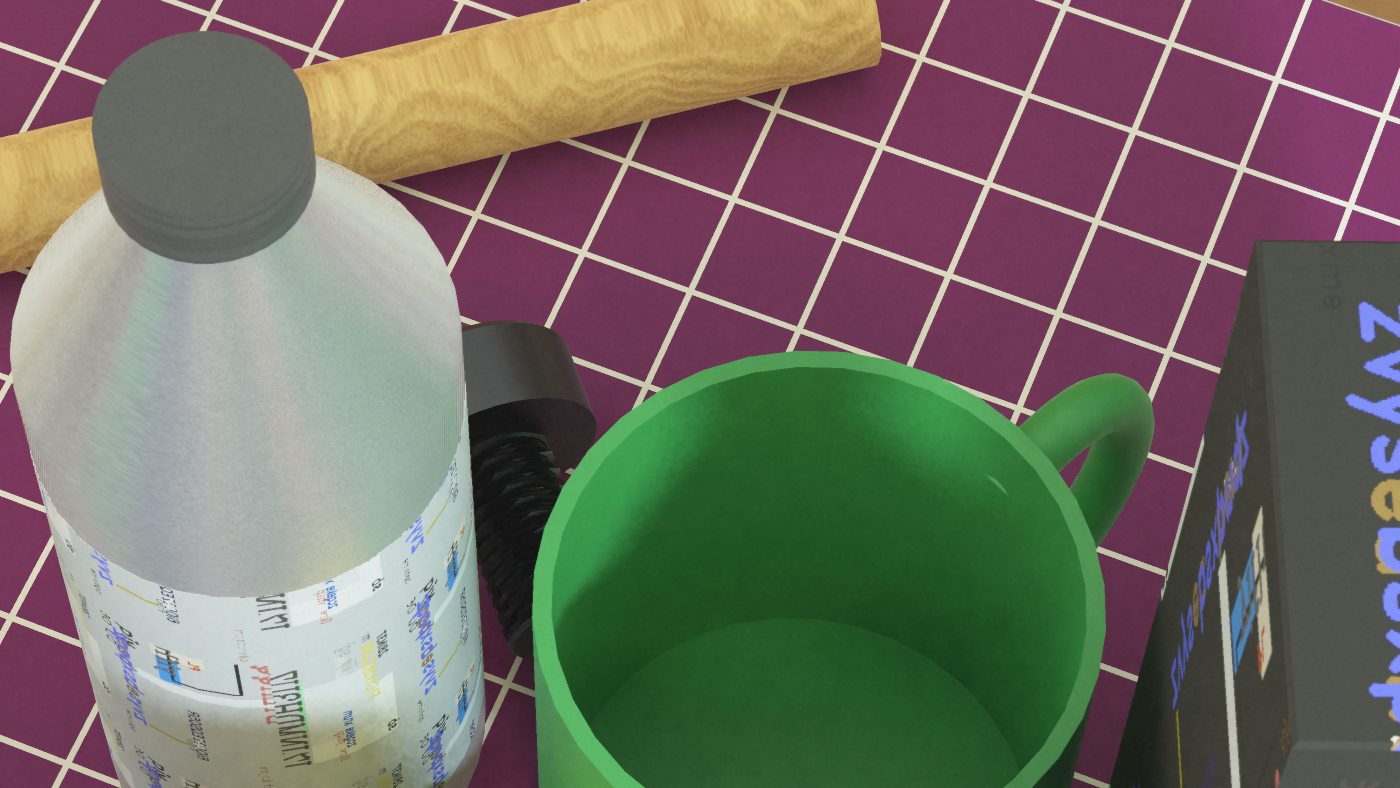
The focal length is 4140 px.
Of the pair the bottle at x=254, y=444 and point x=1144, y=418, the one farther out is point x=1144, y=418.
The depth at the mug at x=830, y=582 is 74 centimetres.
The difference in camera distance, point x=680, y=642 minus point x=120, y=153, is 18 centimetres.
From where the picture was taken, point x=632, y=111 is about 79 centimetres away.
Point x=1208, y=593 lies at roughly 60 centimetres from the camera.
The picture puts point x=1155, y=583 at a depth of 76 centimetres.
The distance between the camera and point x=884, y=584 comes out to 73 centimetres.
The actual distance between the mug at x=830, y=582 and point x=1208, y=593 is close to 15 centimetres.
